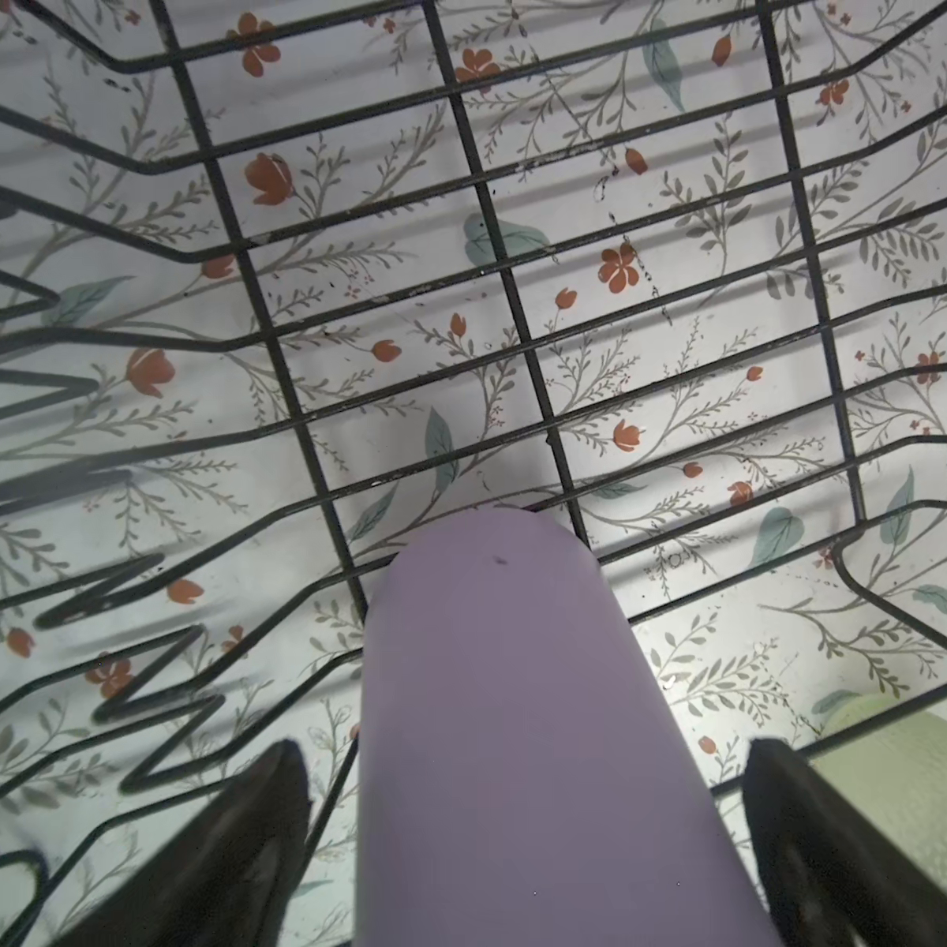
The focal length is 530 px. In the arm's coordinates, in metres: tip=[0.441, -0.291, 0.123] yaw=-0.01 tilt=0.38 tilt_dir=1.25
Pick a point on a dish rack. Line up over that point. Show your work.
Dish rack: at (44, 488)
Going straight down, the gripper lands at: (492, 572)
Error right in the image ≈ -0.154 m
Error up in the image ≈ 0.035 m
Image right, in the arm's axes = (cos(yaw), sin(yaw)) = (cos(-0.01), sin(-0.01)) = (1.000, -0.010)
Image up, in the arm's axes = (-sin(yaw), cos(yaw)) = (0.010, 1.000)
Move = error right × image right + error up × image up = -0.154 × (1.000, -0.010) + 0.035 × (0.010, 1.000) = (-0.154, 0.037) m
New position = tip + move = (0.441, -0.291) + (-0.154, 0.037) = (0.287, -0.254) m
Distance to move = √((-0.154)² + 0.037²) = 0.158 m
Lined up before the move (within 0.02 m)? 0.158 ≥ 0.02, so no
